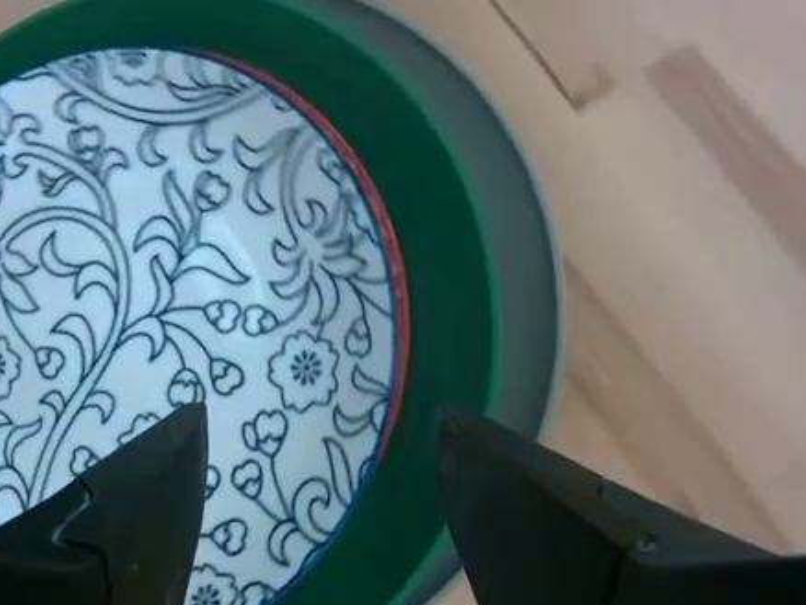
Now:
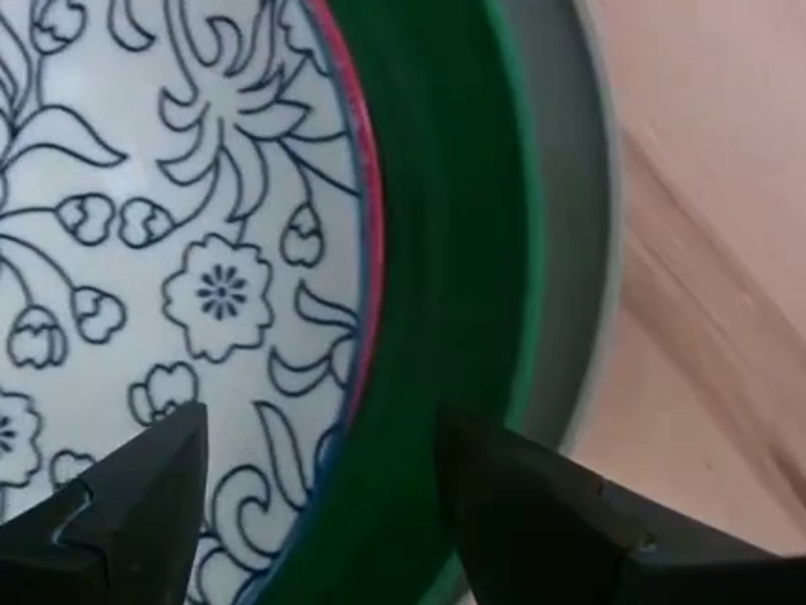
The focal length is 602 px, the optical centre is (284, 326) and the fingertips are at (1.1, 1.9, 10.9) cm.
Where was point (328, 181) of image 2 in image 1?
[375, 307]
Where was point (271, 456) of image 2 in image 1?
[332, 473]
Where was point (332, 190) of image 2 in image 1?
[377, 313]
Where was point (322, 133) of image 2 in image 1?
[373, 278]
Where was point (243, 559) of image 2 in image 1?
[311, 536]
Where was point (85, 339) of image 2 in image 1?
[217, 391]
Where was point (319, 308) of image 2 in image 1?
[366, 382]
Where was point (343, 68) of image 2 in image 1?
[388, 241]
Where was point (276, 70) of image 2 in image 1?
[347, 236]
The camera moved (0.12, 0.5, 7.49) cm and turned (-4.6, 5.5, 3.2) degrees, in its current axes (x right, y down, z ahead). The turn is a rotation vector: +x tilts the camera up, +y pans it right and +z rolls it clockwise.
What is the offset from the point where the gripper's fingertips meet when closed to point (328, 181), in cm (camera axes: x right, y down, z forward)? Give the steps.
Match in image 1: (375, 307)
Lens distortion: small
With the camera's turn undone = (375, 307) rotated by (4.6, -5.5, -3.2) degrees = (314, 255)
Shift in y = 255 - 181 = 74 px
Pixels from centre = 255 - 326 = -71 px
Depth = (focal length * move down - pixels from centre * move ahead) / shift = (602 * 0.5 - (-71) * 7.49) / 74 = (301 - (-531.79)) / 74 = 832.79 / 74 = 11.3 cm
Right of the camera = (x - centre x) * depth / focal length = (328 - 284) * 11.3 / 602 = 0.8 cm
Down from the camera = (y - centre y) * depth / focal length = (181 - 326) * 11.3 / 602 = -2.7 cm
Offset = (right, down, depth) - fingertips = (0.8, -2.7, 11.3) - (1.1, 1.9, 10.9) = (-0.3, -4.6, 0.4) cm
Between the fingers? no
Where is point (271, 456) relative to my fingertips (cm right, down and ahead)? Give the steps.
Match in image 1: (332, 473)
Lens distortion: small
With the camera's turn undone = (332, 473) rotated by (4.6, -5.5, -3.2) degrees = (280, 421)
Shift in y = 421 - 456 = -35 px
Pixels from centre = 421 - 326 = 95 px
Depth = (focal length * move down - pixels from centre * move ahead) / shift = (602 * 0.5 - 95 * 7.49) / (-35) = (301 - 711.55) / (-35) = -410.55 / (-35) = 11.7 cm
Right of the camera = (x - centre x) * depth / focal length = (271 - 284) * 11.7 / 602 = -0.3 cm
Down from the camera = (y - centre y) * depth / focal length = (456 - 326) * 11.7 / 602 = 2.5 cm
Offset = (right, down, depth) - fingertips = (-0.3, 2.5, 11.7) - (1.1, 1.9, 10.9) = (-1.4, 0.6, 0.8) cm
Between the fingers? yes
